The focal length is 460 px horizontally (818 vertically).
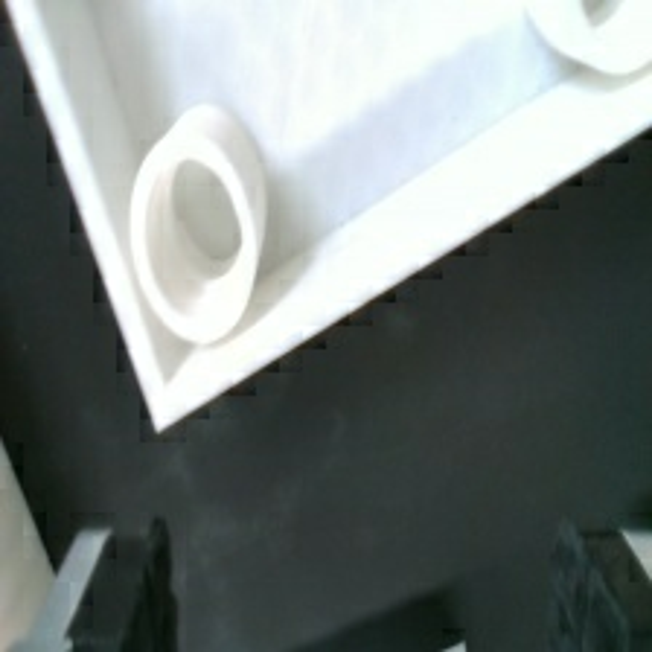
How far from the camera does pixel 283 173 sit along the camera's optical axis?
14.3 cm

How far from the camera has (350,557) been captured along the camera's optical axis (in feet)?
0.591

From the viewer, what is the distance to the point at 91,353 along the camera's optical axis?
6.31 inches

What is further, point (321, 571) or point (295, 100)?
point (321, 571)

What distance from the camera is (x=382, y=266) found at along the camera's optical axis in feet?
0.397

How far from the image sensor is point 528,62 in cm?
13.5

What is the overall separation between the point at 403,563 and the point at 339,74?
0.108 metres

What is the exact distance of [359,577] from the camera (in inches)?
7.17

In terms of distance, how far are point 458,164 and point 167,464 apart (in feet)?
0.387

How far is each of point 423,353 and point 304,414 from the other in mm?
44

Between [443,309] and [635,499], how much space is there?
89mm

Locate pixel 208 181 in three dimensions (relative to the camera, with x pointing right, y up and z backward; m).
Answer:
(-0.038, 0.024, -0.144)

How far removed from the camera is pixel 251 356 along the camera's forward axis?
0.126m

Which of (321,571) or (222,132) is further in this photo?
(321,571)

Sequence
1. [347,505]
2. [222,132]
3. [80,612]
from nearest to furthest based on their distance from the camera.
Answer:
[80,612] < [222,132] < [347,505]

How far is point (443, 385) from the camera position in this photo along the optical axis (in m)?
0.164

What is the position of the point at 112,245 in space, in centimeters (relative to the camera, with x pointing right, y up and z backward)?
(-5.7, 1.1, -11.9)

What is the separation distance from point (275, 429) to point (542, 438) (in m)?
0.098

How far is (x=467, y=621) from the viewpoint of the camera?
187 millimetres

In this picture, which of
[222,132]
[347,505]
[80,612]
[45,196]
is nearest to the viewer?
[80,612]

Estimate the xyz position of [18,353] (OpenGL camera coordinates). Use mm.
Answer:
(-109, -6, -161)

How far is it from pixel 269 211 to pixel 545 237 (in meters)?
0.090

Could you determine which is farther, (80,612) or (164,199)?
(164,199)
